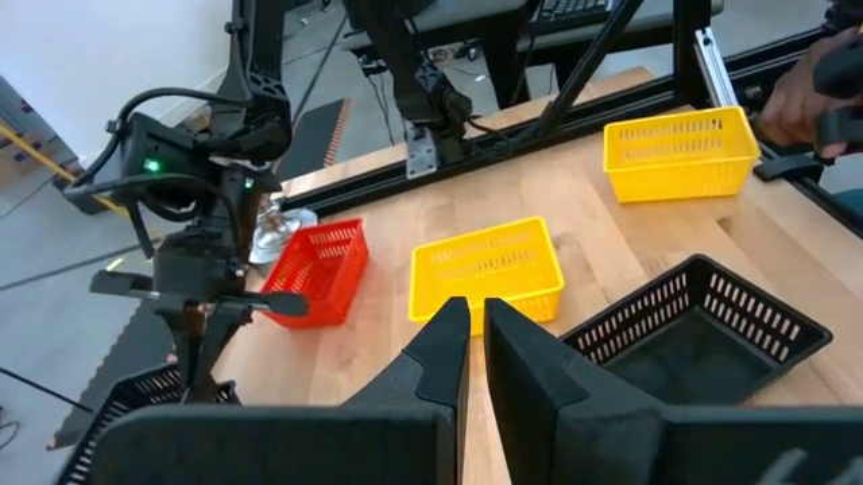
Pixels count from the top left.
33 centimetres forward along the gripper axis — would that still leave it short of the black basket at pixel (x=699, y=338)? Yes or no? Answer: No
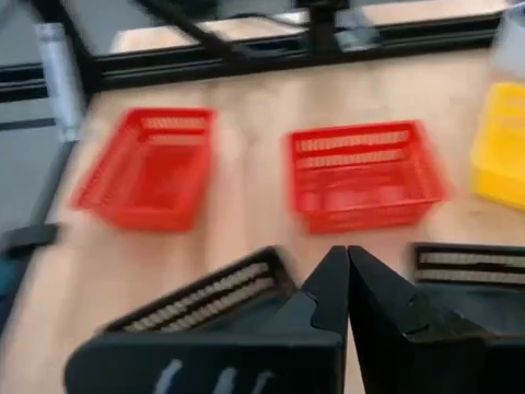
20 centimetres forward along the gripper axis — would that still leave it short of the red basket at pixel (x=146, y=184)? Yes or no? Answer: Yes
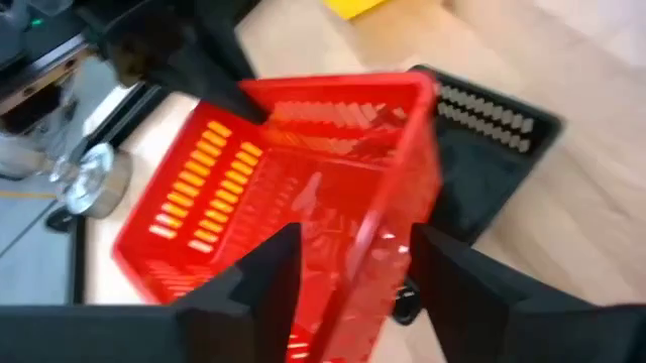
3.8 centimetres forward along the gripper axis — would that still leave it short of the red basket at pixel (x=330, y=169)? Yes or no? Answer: Yes
